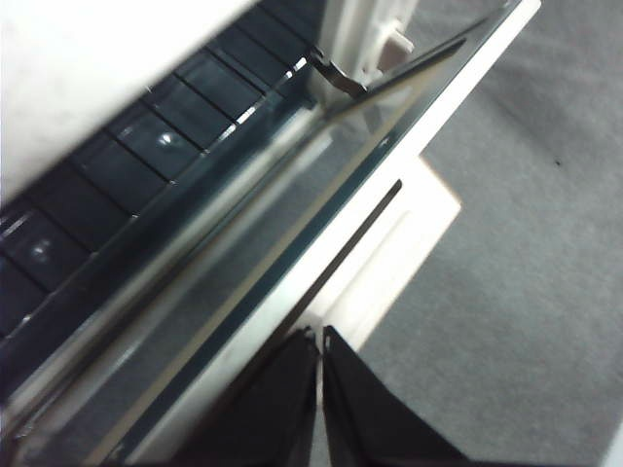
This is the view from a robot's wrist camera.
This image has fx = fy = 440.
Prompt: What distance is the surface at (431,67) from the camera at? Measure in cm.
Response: 16.2 cm.

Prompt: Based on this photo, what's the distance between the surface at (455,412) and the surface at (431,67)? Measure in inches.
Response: 9.1 in.

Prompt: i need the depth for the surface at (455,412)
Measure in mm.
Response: 298 mm.

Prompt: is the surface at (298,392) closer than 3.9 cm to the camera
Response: No.

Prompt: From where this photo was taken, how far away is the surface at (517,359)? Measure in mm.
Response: 315 mm.

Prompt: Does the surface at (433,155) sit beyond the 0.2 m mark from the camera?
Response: Yes.

